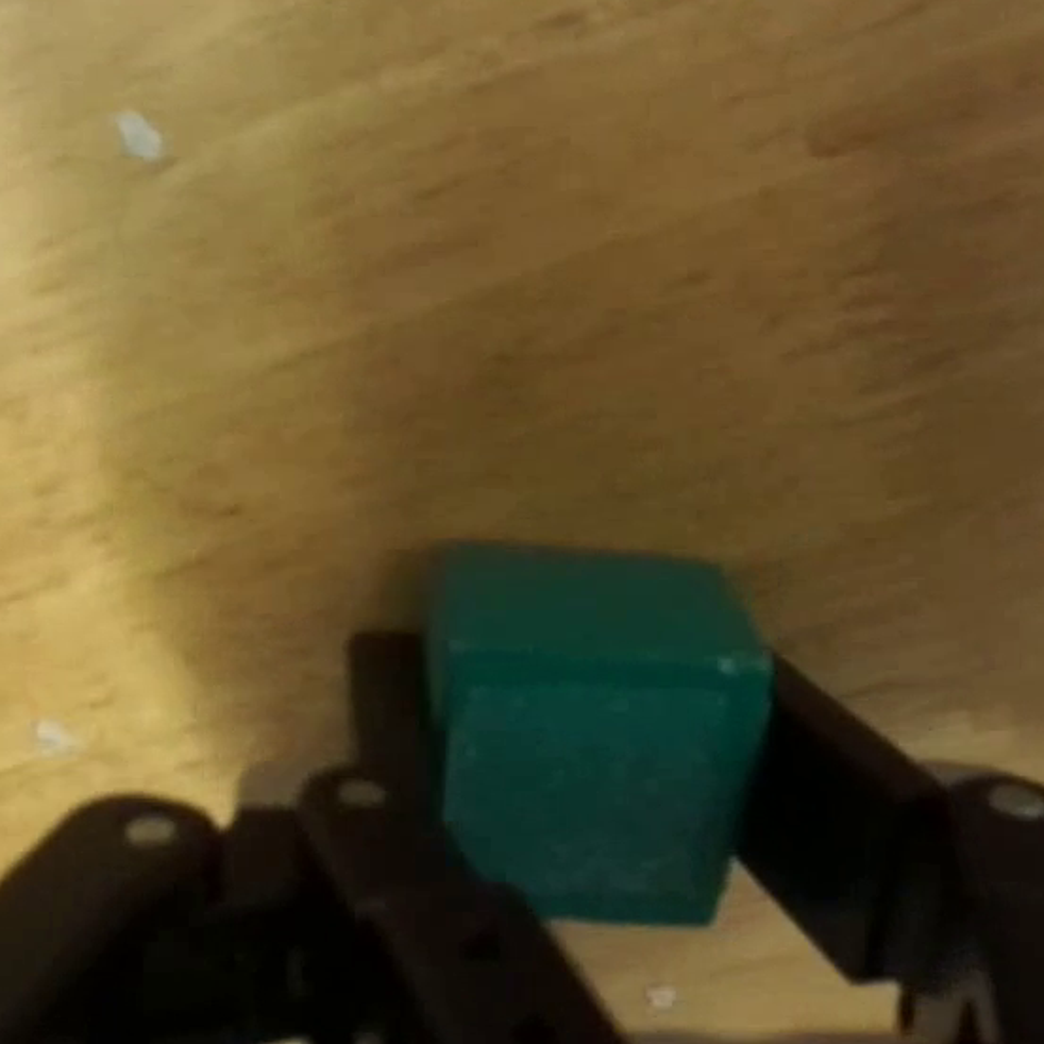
Looking at the teal-green block, how wide is it in m? Reply in plain English.

Measured across, the teal-green block comes to 0.033 m.

